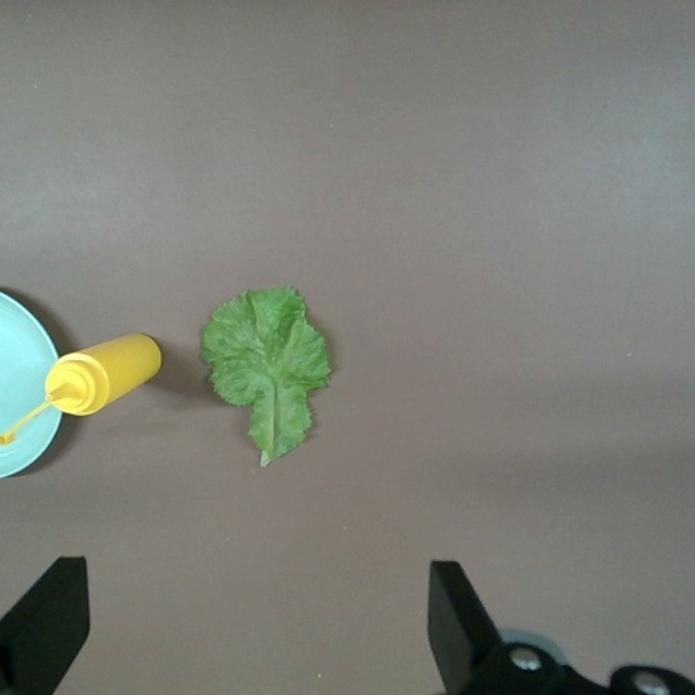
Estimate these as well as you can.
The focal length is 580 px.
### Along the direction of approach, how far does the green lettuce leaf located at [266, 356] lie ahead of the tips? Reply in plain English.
It's 38.6 cm.

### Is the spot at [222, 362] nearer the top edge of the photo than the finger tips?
Yes.

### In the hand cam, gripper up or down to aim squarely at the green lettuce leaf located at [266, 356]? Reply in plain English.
Go up to aim at the green lettuce leaf located at [266, 356].

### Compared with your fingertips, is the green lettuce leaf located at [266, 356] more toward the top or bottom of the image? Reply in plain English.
The green lettuce leaf located at [266, 356] is nearer the top of the image than the fingertips.

